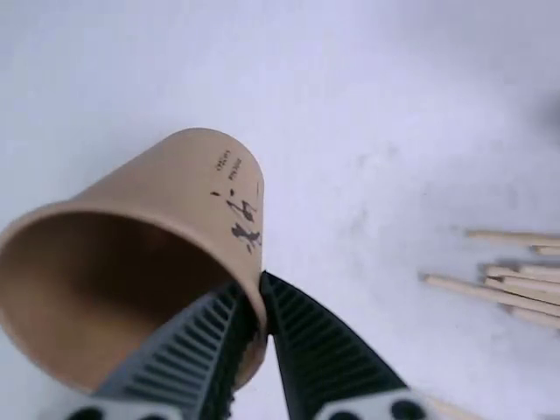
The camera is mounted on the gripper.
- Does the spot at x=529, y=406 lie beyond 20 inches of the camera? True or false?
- False
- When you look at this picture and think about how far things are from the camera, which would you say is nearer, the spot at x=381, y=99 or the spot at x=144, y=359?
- Of the spot at x=381, y=99 and the spot at x=144, y=359, nearest the camera position is the spot at x=144, y=359.
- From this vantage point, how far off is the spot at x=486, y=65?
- The spot at x=486, y=65 sits 7.9 inches from the camera.
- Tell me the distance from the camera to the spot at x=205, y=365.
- Looking through the camera, the spot at x=205, y=365 is about 3.5 inches away.
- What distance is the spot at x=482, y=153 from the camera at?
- Relative to the camera, the spot at x=482, y=153 sits at a depth of 7.8 inches.
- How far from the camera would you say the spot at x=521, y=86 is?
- Seen from the camera, the spot at x=521, y=86 lies at a depth of 7.8 inches.
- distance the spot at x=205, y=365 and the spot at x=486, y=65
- The distance from the spot at x=205, y=365 to the spot at x=486, y=65 is 7.7 inches.
